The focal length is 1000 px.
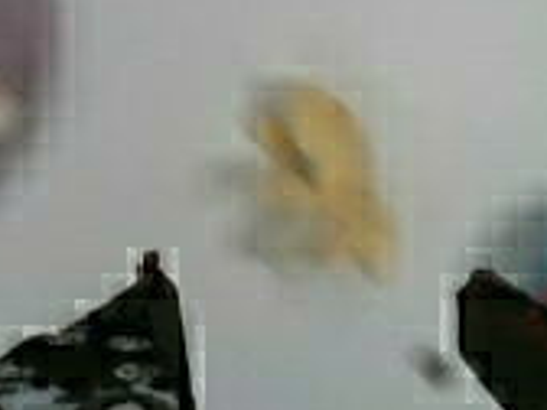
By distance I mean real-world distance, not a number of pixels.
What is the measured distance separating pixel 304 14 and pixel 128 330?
1.501 feet

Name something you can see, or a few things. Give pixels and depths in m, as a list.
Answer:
- banana (320,180): 0.577 m

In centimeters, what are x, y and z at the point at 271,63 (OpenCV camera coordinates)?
(-0.1, -8.0, 57.3)

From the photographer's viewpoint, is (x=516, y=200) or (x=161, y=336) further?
(x=516, y=200)

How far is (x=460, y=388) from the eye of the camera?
1.965ft

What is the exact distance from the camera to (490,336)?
0.17m

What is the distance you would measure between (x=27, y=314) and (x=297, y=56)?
8.28 inches

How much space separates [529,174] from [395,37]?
0.11 meters

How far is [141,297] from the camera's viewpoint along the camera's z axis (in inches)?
5.88

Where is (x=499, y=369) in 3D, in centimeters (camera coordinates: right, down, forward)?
(3.5, 2.6, 16.8)

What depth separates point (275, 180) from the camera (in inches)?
22.60

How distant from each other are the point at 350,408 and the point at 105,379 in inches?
18.79

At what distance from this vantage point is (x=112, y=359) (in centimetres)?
12.8

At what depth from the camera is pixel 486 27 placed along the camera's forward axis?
595 mm

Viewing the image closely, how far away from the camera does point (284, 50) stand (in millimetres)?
574

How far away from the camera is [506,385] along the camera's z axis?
6.59 inches
